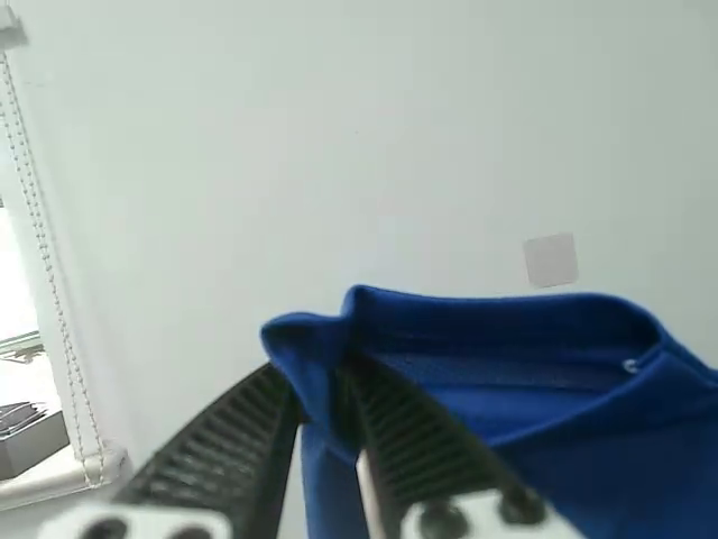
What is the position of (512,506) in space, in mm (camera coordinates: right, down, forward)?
(23, 35, 74)

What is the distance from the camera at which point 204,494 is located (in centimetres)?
8.1

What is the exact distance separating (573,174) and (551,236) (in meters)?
0.073

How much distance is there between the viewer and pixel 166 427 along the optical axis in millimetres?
598

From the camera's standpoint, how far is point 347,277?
1.910 ft

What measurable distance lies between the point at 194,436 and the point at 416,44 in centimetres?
56.1

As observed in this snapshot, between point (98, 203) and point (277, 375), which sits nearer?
point (277, 375)

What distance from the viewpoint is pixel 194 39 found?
0.578m

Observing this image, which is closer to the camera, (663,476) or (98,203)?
(663,476)

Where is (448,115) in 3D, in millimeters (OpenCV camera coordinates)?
(103, -175, 570)

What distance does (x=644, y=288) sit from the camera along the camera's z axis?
57.3 cm

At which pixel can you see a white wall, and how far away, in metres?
(393,135), 0.573 metres

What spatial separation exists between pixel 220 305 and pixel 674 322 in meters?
0.518

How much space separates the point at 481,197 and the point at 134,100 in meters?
0.412

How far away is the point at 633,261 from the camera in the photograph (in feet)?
1.879

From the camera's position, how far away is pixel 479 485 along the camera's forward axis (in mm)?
82

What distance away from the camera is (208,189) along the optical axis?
22.95 inches

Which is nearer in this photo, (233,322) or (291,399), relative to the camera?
(291,399)
